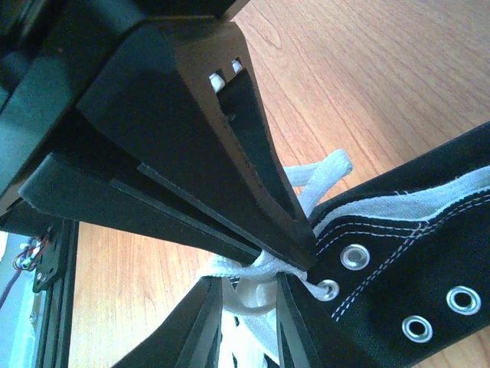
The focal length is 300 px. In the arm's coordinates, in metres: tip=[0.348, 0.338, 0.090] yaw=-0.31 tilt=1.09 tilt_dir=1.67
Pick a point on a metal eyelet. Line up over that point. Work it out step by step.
Metal eyelet: at (463, 299)
Spot straight below the gripper: (272, 295)
Offset right in the picture ≈ 0.054 m
Offset up in the picture ≈ -0.002 m
Picture right, in the arm's axes = (cos(yaw), sin(yaw)) = (cos(-0.31), sin(-0.31)) = (0.952, -0.305)
Picture up, in the arm's axes = (-sin(yaw), cos(yaw)) = (0.305, 0.952)
Move = offset right × picture right + offset up × picture up = 0.054 × (0.952, -0.305) + (-0.002) × (0.305, 0.952) = (0.051, -0.018) m
New position = tip + move = (0.348, 0.338) + (0.051, -0.018) = (0.399, 0.320) m
Length of the move = √(0.051² + (-0.018)²) = 0.054 m
Lined up before moving (within 0.02 m)? 0.054 ≥ 0.02, so no
